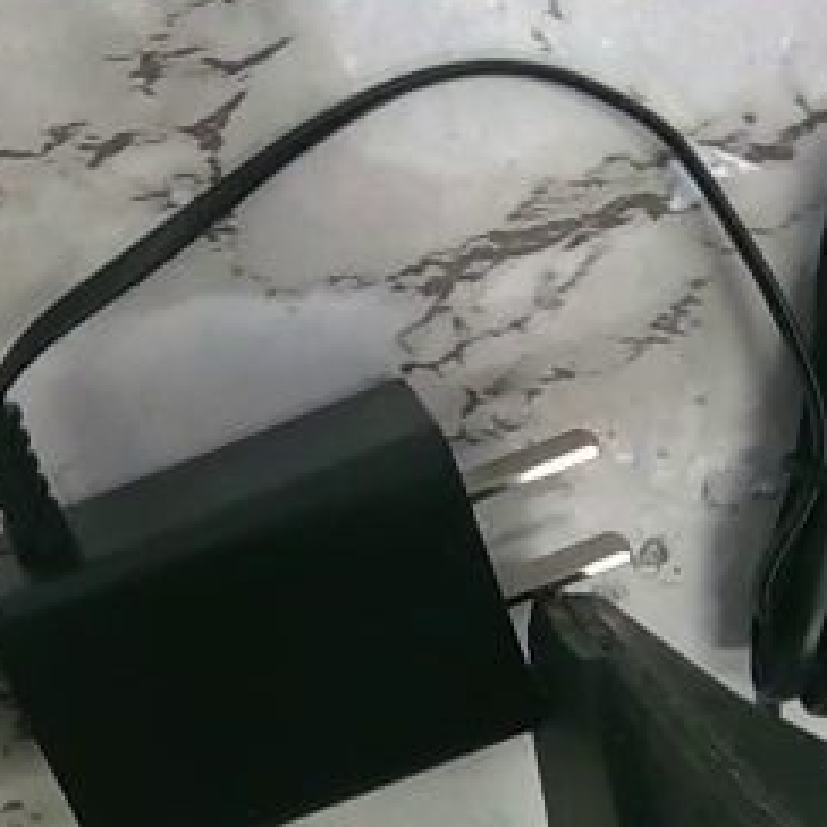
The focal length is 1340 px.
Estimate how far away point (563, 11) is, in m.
0.142
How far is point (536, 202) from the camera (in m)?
0.147
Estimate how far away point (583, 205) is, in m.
0.148
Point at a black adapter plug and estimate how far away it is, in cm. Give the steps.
Location: (270, 631)
Endpoints: (248, 436), (386, 784)
Apparent size = sqrt((386 - 248)^2 + (784 - 436)^2) = 374 px
True size: about 4.0 cm
Distance = focal length * true size / apparent size = 1340 * 4.0 / 374 = 14.3 cm
